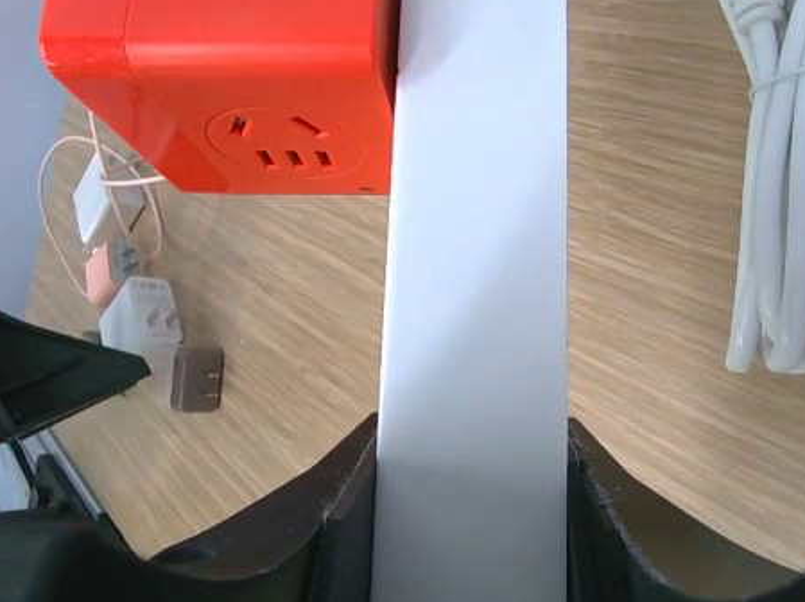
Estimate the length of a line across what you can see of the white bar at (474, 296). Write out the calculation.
Real span ~ 3.0 cm
Opposite edges: (386, 296), (565, 296)
Span in the image = 565 - 386 = 179 px
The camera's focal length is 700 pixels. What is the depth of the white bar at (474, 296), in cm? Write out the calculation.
Depth = focal length * real span / span in the image = 700 * 3.0 / 179 = 11.7 cm
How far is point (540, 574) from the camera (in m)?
0.110
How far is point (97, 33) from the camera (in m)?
0.118
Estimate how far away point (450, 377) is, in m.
0.117
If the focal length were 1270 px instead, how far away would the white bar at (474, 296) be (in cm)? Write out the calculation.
Depth = focal length * real span / span in the image = 1270 * 3.0 / 179 = 21.3 cm
